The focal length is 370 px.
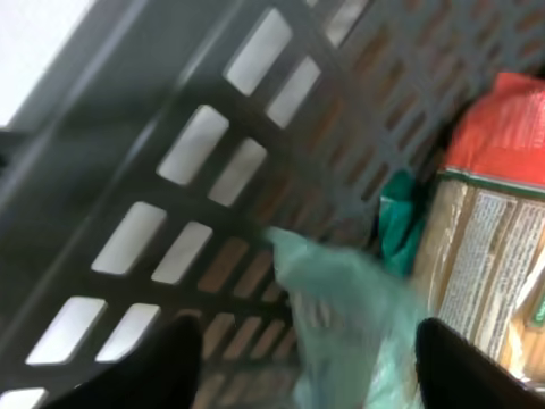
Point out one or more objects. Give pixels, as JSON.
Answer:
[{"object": "soft pale green film bag", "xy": [334, 297]}]

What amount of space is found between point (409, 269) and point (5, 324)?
6.30 inches

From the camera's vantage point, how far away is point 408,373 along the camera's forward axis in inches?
5.77

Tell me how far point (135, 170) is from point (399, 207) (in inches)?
5.52

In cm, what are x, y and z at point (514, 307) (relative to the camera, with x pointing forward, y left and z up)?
(14.3, -10.1, -4.3)

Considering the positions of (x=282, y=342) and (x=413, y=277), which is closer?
(x=413, y=277)

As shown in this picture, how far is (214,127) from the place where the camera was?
12.3 cm

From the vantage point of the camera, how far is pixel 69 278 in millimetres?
119

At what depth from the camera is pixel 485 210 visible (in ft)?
0.512

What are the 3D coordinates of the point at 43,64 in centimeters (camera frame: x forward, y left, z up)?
(9.2, 5.3, 3.3)

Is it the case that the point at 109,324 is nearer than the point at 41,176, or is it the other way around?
the point at 41,176

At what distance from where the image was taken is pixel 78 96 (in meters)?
0.097

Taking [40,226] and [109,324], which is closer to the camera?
[40,226]

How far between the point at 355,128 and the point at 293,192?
0.041m

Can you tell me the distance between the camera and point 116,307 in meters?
0.135

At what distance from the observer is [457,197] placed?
0.167 m

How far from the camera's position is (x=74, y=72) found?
95 mm
